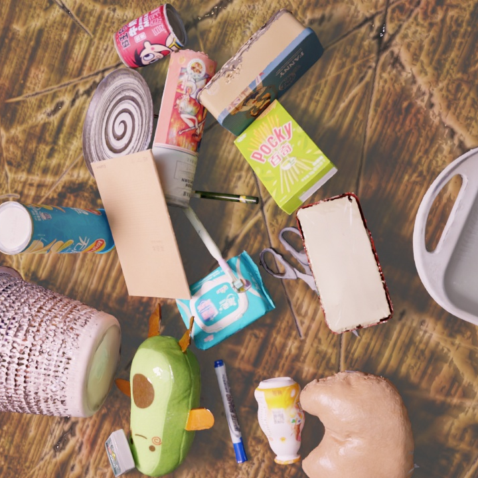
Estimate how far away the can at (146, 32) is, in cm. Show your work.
Endpoints: (117, 54), (182, 21)
Physical size ~ 10.8 cm
Size in pixels = sqrt((182 - 117)**2 + (54 - 21)**2) = 73 px
Focal length ~ 610 px
Distance from the camera = focal length * physical size / size in pixels = 610 * 10.8 / 73 = 90.2 cm
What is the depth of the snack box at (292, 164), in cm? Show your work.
Endpoints: (251, 123), (313, 193)
Physical size ~ 12.5 cm
Size in pixels = sqrt((313 - 251)**2 + (193 - 123)**2) = 94 px
Distance from the camera = focal length * physical size / size in pixels = 610 * 12.5 / 94 = 81.1 cm
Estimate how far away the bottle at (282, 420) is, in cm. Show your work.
Endpoints: (275, 377), (288, 464)
Physical size ~ 11.8 cm
Size in pixels = sqrt((288 - 275)**2 + (464 - 377)**2) = 88 px
Distance from the camera = focal length * physical size / size in pixels = 610 * 11.8 / 88 = 81.8 cm
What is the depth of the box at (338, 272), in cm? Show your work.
Endpoints: (326, 198), (364, 328)
Physical size ~ 17.2 cm
Size in pixels = sqrt((364 - 326)**2 + (328 - 198)**2) = 135 px
Distance from the camera = focal length * physical size / size in pixels = 610 * 17.2 / 135 = 77.7 cm
